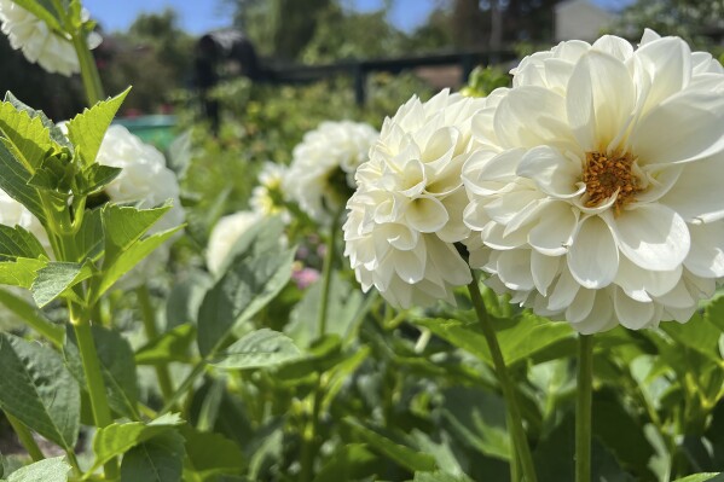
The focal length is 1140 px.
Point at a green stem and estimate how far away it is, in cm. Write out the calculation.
Position in the image: (328, 274)
Edges: (319, 337), (336, 213)
Apparent size = √((336 - 319)² + (337 - 213)²) = 125 px
Actual size ≈ 9.0 cm
Distance from the camera = focal length · actual size / apparent size = 1140 · 9.0 / 125 = 82.1 cm
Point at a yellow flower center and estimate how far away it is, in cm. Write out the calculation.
Position in the image: (610, 179)
Edges: (591, 152), (627, 203)
Apparent size = √((627 - 591)² + (203 - 152)²) = 62 px
Actual size ≈ 2.6 cm
Distance from the camera = focal length · actual size / apparent size = 1140 · 2.6 / 62 = 47.8 cm
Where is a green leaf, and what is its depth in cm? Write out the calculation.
Position in the image: (508, 335)
Edges: (415, 323), (572, 337)
Apparent size = √((572 - 415)² + (337 - 323)²) = 158 px
Actual size ≈ 8.0 cm
Distance from the camera = focal length · actual size / apparent size = 1140 · 8.0 / 158 = 57.7 cm
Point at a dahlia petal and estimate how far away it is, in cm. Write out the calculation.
Position in the image: (597, 100)
Edges: (597, 150), (602, 52)
Apparent size = √((602 - 597)² + (150 - 52)²) = 98 px
Actual size ≈ 4.0 cm
Distance from the camera = focal length · actual size / apparent size = 1140 · 4.0 / 98 = 46.5 cm
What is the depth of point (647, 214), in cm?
46.2
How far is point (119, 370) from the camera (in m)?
0.591
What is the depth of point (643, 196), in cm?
46.7
